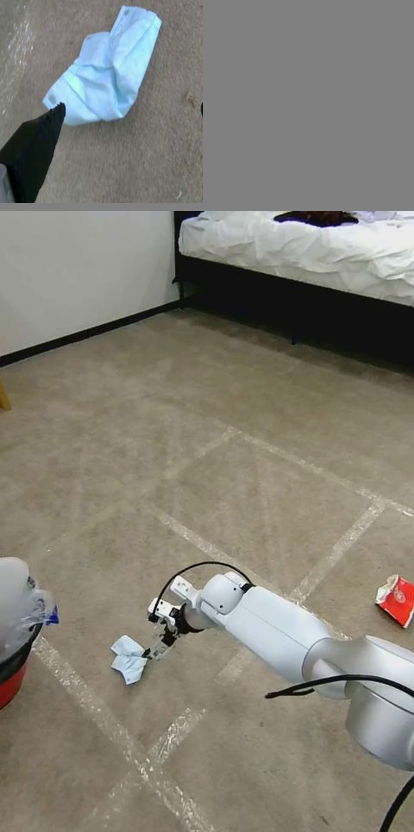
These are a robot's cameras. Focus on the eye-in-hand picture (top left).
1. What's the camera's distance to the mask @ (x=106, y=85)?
I'd estimate 0.168 m.
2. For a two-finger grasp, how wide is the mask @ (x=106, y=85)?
I'd estimate 0.078 m.
